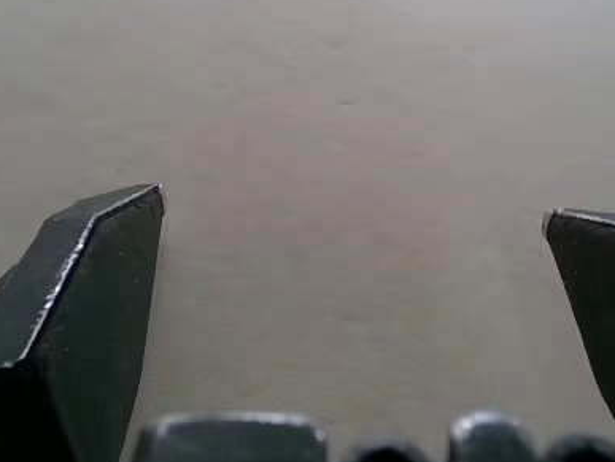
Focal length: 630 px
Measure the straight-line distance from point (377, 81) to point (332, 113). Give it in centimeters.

1.8cm

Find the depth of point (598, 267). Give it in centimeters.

8.5cm

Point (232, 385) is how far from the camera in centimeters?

10.0cm

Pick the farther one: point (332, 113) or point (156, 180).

point (332, 113)

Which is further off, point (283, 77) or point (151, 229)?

point (283, 77)

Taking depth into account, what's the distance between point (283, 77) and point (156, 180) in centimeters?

4.2cm

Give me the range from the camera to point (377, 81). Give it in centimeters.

14.9cm

